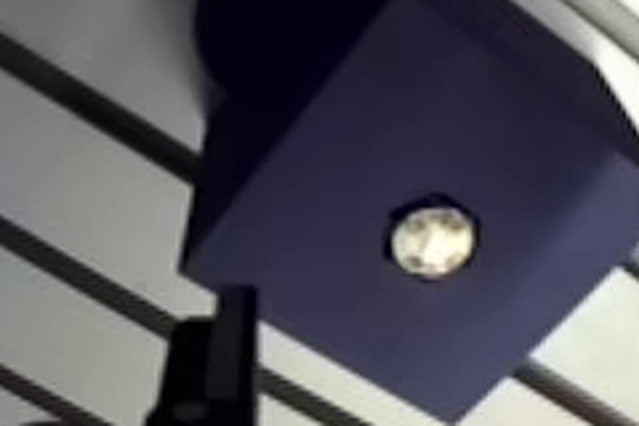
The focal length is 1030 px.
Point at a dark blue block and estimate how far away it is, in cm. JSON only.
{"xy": [414, 99], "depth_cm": 18.9}
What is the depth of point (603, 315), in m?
0.299
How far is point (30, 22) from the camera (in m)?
0.257
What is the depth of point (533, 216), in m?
0.201
